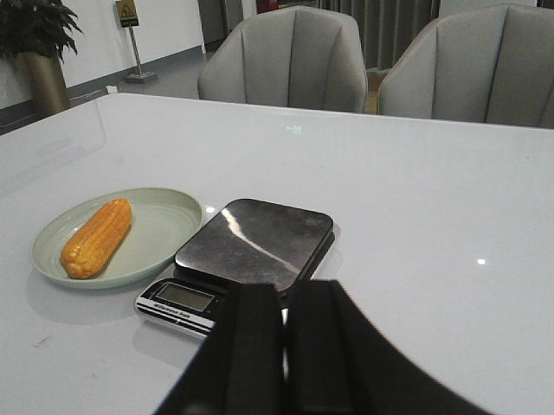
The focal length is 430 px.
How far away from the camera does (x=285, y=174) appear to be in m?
0.673

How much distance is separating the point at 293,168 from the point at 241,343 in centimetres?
60.6

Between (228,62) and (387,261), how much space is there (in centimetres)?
93.3

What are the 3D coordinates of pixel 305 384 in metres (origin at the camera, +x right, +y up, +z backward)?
(0.006, -0.034, -0.078)

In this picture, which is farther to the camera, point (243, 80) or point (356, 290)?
point (243, 80)

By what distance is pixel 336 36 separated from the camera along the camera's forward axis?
1.138 meters

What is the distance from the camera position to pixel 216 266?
1.376 feet

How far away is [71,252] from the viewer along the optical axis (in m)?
0.447

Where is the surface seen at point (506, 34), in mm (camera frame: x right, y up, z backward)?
(544, 382, -1005)

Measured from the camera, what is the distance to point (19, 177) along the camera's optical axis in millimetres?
721

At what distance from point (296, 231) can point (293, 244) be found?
23 mm

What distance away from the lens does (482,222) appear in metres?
0.525

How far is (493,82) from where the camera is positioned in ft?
3.407

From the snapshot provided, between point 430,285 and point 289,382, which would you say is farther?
point 430,285

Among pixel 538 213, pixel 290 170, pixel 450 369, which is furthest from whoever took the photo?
pixel 290 170

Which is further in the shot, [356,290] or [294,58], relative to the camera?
[294,58]

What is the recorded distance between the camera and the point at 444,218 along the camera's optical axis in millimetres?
538

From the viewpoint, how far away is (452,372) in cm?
34.8

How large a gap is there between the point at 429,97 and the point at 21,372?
40.00 inches

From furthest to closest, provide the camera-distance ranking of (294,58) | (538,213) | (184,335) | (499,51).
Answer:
1. (294,58)
2. (499,51)
3. (538,213)
4. (184,335)

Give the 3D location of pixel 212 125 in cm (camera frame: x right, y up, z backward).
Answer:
(-12.9, 15.0, -89.0)

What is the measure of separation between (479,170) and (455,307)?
1.005ft

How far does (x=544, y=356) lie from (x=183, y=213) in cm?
41.7
